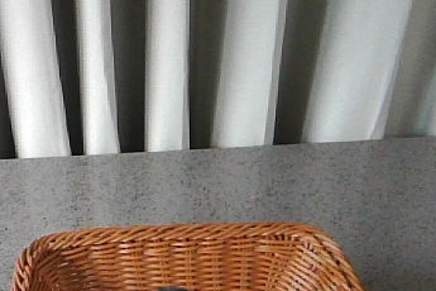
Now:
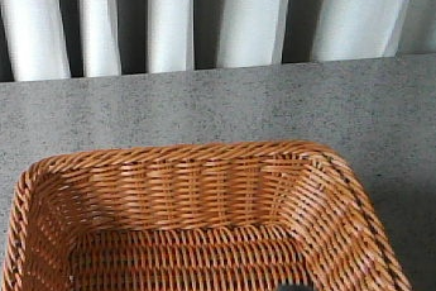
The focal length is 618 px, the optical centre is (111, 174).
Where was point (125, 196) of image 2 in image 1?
[123, 274]
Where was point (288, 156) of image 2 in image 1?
[281, 236]
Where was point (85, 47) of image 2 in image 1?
[85, 126]
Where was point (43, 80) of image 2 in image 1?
[45, 157]
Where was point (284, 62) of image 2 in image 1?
[276, 143]
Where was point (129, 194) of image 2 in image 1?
[127, 271]
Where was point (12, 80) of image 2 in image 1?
[14, 157]
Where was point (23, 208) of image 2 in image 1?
[23, 285]
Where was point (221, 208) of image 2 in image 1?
[217, 286]
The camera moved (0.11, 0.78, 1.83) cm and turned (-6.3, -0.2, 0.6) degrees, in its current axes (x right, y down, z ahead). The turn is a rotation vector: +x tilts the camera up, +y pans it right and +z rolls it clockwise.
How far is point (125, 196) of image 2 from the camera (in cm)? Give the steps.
Same point in image 1: (123, 274)
Lens distortion: small
With the camera's turn undone = (123, 274) rotated by (6.3, 0.2, -0.6) degrees = (126, 205)
Parallax in y = 205 - 196 = 9 px, too small to triangulate
Estimated depth ≈ 48.1 cm
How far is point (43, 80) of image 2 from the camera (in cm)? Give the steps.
Same point in image 1: (45, 157)
Lens distortion: small
With the camera's turn undone = (45, 157) rotated by (6.3, 0.2, -0.6) degrees = (46, 89)
Parallax in y = 89 - 80 = 9 px, too small to triangulate
Estimated depth ≈ 68.1 cm
